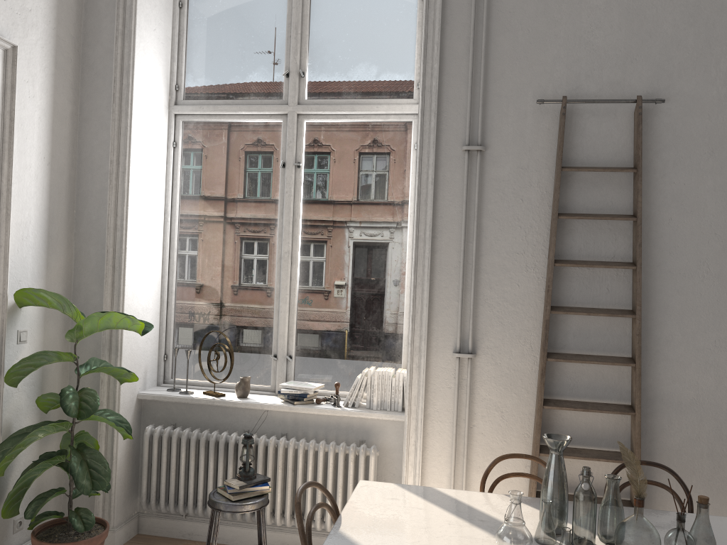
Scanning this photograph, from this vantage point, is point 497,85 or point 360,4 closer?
point 497,85

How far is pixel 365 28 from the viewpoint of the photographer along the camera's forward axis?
4.18m

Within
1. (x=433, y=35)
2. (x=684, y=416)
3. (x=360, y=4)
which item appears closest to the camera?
(x=684, y=416)

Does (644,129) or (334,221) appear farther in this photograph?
(334,221)

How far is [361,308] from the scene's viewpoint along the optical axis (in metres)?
4.18

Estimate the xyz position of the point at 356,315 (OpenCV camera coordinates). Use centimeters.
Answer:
(-4, 25, 419)

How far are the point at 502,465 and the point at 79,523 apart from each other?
2.30 metres

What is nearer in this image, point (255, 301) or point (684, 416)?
point (684, 416)

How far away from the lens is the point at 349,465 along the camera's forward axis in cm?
376

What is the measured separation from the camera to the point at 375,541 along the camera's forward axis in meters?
2.37

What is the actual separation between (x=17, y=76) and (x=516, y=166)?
2.79m

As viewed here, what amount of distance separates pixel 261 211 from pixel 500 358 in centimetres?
189

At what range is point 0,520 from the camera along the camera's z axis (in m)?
3.46

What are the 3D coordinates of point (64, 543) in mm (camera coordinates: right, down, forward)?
(-1555, 1386, 3279)

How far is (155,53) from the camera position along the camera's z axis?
4167 millimetres

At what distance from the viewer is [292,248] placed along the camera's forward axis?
425 centimetres

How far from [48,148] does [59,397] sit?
4.76 feet

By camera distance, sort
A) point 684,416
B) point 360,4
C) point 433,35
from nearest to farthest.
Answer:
point 684,416
point 433,35
point 360,4

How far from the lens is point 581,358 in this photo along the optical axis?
133 inches

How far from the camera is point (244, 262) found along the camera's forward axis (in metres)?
4.32

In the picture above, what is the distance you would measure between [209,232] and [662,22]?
304 cm

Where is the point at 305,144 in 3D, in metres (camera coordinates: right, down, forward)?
(-0.39, -0.90, 4.25)

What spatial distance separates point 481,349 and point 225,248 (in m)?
1.91
